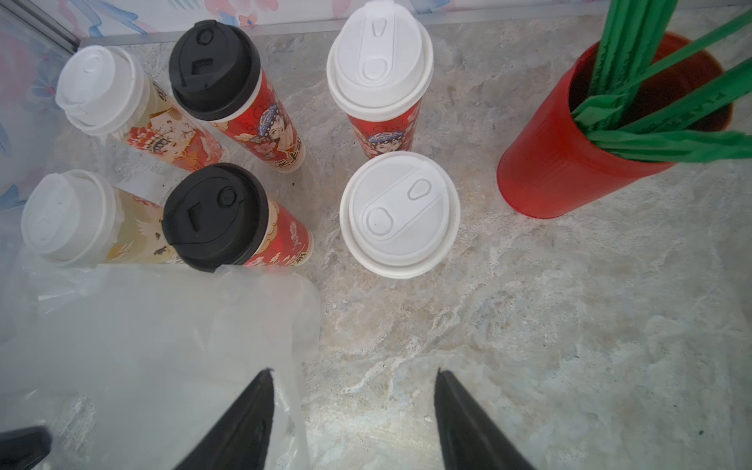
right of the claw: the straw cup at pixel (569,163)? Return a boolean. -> True
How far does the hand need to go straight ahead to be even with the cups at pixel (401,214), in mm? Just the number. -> 112
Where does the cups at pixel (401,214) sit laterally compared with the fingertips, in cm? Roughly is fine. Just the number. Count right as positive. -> +3
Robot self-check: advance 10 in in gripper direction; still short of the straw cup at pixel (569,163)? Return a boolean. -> False
